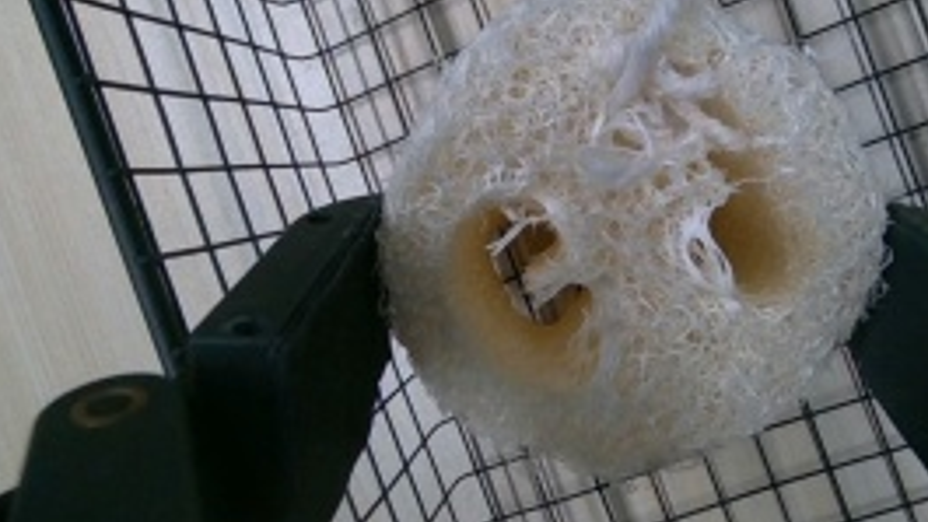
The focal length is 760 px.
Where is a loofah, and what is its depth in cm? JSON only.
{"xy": [635, 225], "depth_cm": 7.5}
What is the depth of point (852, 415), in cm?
17.0
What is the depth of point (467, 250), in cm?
7.8
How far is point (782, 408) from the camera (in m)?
0.081
